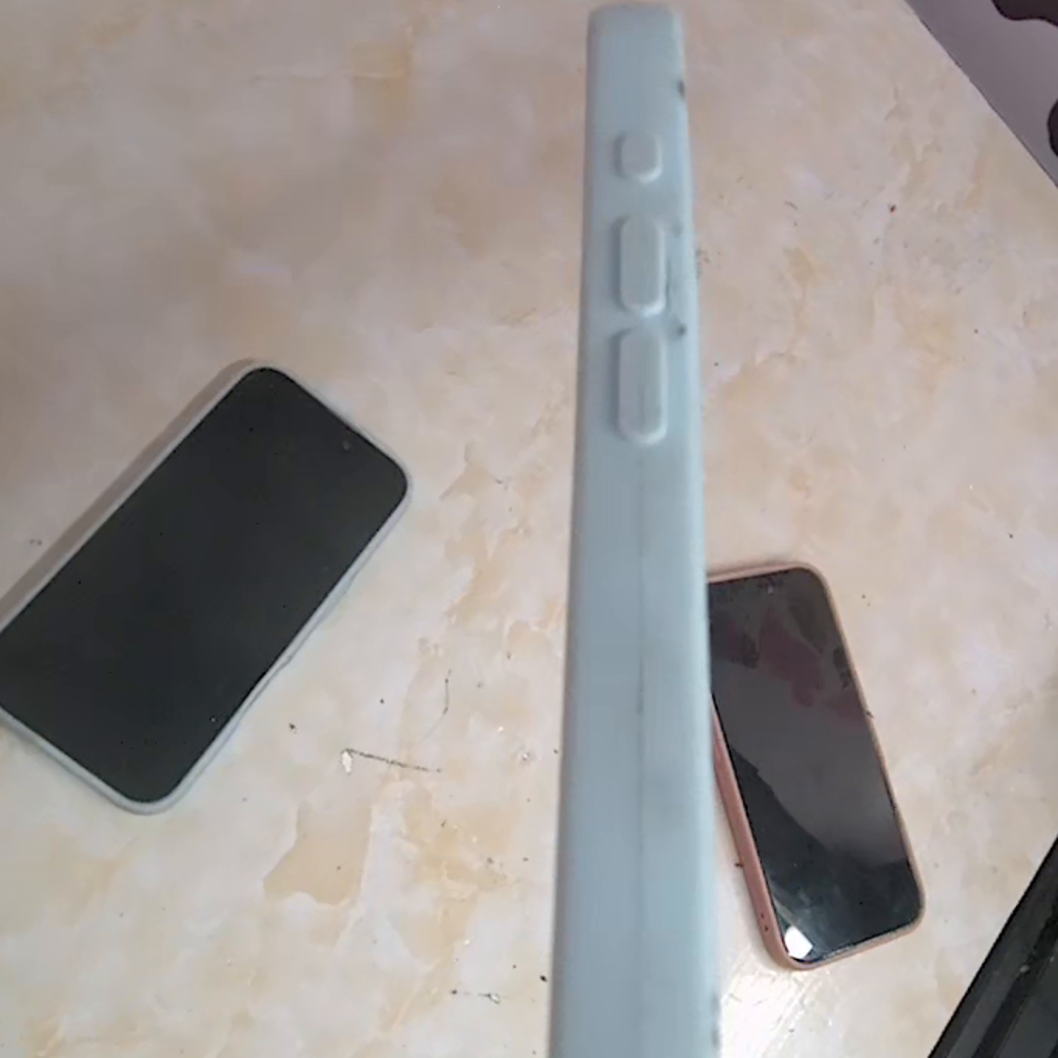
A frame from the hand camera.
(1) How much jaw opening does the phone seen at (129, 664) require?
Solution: 7.5 centimeters
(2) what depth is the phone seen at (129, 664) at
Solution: 33.5 centimeters
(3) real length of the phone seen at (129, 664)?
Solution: 14.7 centimeters
